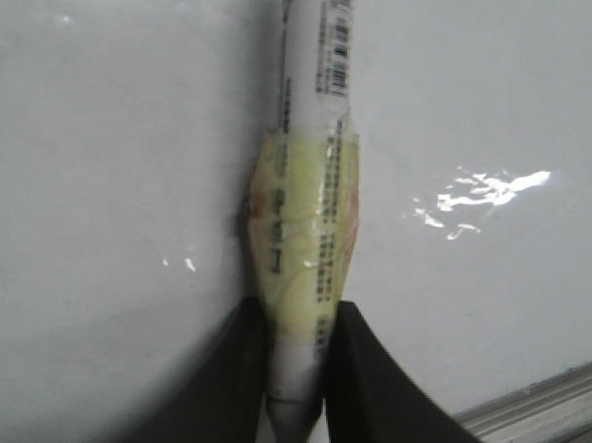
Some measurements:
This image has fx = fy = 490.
does pixel <310, 58> sit further than 0.15 m away from the lens
Options: No | Yes
No
Pixel <362, 232> is it farther from camera than pixel <341, 7>?
Options: No | Yes
Yes
Work out how far pixel <178, 225> is from the camera's viewpoint.
Options: 0.12 m | 0.04 m | 0.07 m | 0.19 m
0.12 m
